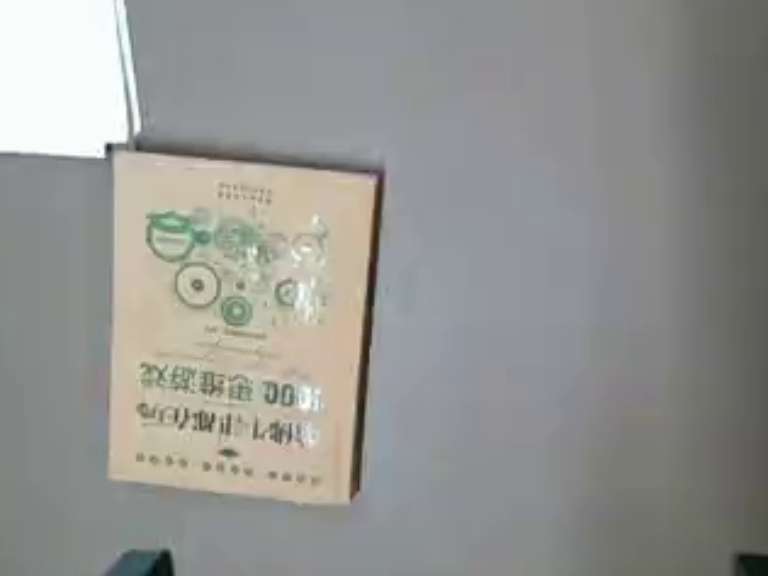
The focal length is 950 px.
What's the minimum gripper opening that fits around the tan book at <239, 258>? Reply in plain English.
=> Roughly 17.3 cm.
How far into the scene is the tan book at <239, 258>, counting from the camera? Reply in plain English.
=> Approximately 62.5 cm.
